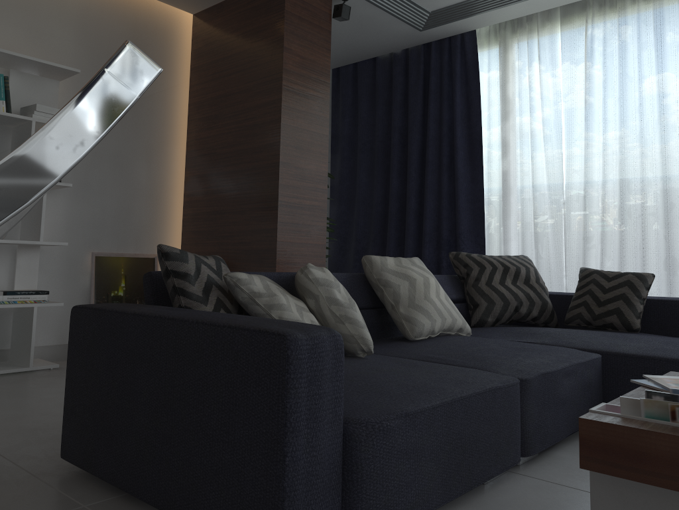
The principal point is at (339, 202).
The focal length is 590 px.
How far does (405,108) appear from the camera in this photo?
17.0 ft

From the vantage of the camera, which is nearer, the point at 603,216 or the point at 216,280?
the point at 216,280

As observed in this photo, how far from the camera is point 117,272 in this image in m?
4.07

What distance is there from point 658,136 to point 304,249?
2443 millimetres

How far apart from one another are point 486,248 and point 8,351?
11.0 ft

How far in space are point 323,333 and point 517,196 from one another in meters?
3.51

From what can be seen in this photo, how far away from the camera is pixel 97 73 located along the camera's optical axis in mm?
188

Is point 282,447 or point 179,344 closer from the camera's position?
point 282,447

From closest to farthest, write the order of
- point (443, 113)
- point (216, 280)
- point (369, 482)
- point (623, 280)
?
point (369, 482) → point (216, 280) → point (623, 280) → point (443, 113)

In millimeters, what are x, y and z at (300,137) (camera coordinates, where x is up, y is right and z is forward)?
(432, -261, 3869)

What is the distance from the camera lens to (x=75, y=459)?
1.74 meters

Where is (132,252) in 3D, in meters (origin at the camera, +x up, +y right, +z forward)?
(-0.36, -1.48, 4.18)

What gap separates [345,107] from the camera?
219 inches

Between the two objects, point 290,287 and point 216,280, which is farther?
point 290,287

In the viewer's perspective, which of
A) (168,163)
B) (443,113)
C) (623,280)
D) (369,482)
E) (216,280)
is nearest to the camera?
(369,482)

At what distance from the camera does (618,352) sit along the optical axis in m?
2.51

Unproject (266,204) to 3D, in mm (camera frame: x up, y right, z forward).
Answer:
(-10, -471, 3764)

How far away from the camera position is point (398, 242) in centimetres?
507

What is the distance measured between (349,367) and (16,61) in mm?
2888

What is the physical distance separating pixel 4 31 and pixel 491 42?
348 cm

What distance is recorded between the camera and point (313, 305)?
2.09m

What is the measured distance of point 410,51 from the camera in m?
5.13

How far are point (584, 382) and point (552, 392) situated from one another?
320 millimetres
